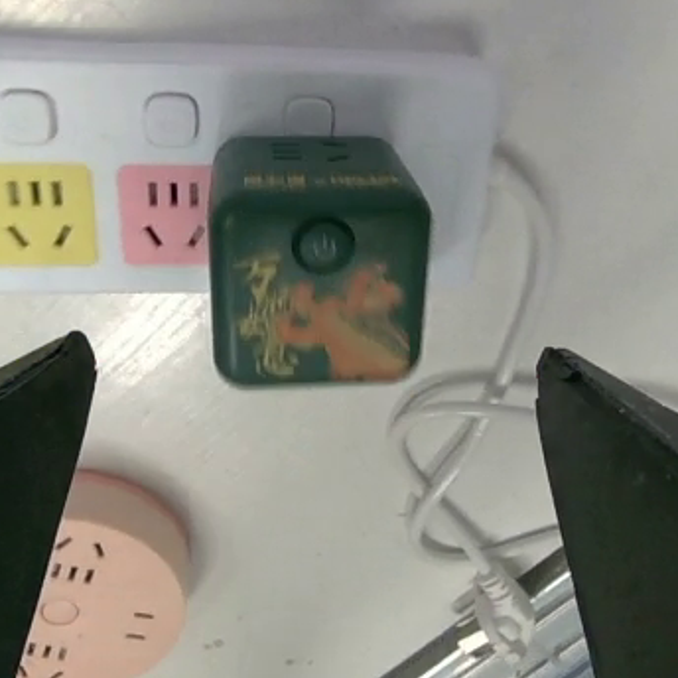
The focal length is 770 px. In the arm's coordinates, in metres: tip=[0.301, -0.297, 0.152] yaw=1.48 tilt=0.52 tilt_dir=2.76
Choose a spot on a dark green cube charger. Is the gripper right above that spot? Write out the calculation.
Dark green cube charger: pixel (318, 219)
Where the gripper would land: (291, 268)
Error right in the image ≈ 0.007 m
Error up in the image ≈ 0.012 m
Image right, in the arm's axes = (cos(yaw), sin(yaw)) = (cos(1.48), sin(1.48)) = (0.091, 0.996)
Image up, in the arm's axes = (-sin(yaw), cos(yaw)) = (-0.996, 0.091)
Move = error right * image right + error up * image up = 0.007 * (0.091, 0.996) + 0.012 * (-0.996, 0.091) = (-0.011, 0.008) m
Goal = tip + move = (0.301, -0.297) + (-0.011, 0.008) = (0.290, -0.289) m
Distance to move = sqrt((-0.011)^2 + 0.008^2) = 0.014 m
Lined up (within 0.02 m)? 0.014 < 0.02, so yes
